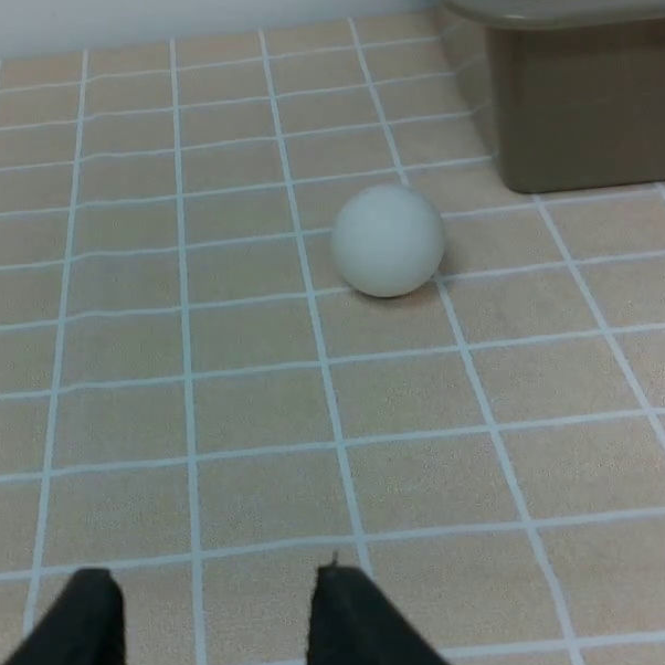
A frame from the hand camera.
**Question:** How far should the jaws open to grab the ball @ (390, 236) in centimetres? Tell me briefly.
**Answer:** Something like 4.0cm.

